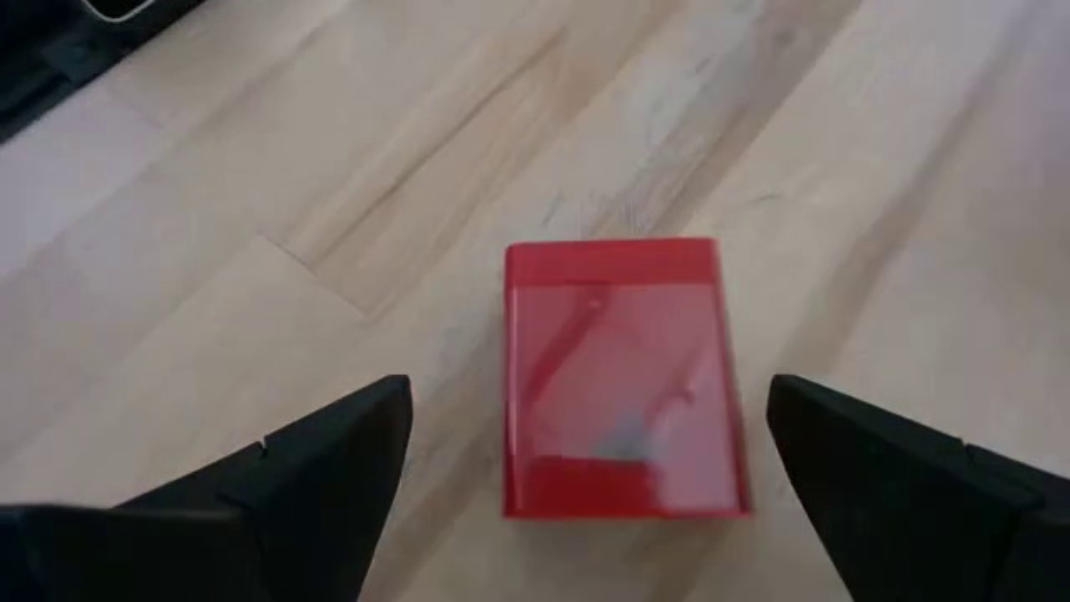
### How wide is the red charger block where the fingers would close on it in millimeters?
The true width of the red charger block is 42 millimeters.

### how far away is the red charger block from the camera in this shot
I need it in millimeters.
From the viewpoint of this photo, the red charger block is 99 millimeters away.

